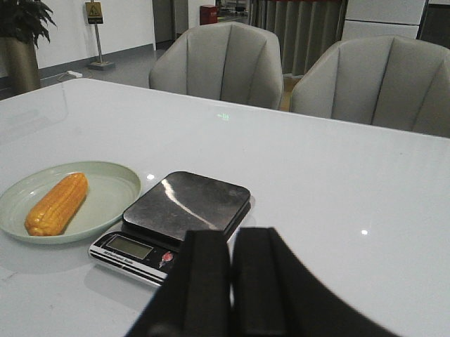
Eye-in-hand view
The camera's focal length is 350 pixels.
What's the minimum gripper opening that fits around the corn (centimeters)?
4.5 cm

how far between the scale at pixel (139, 247) and the corn at pixel (47, 219)
(in centimeters)
12.6 cm

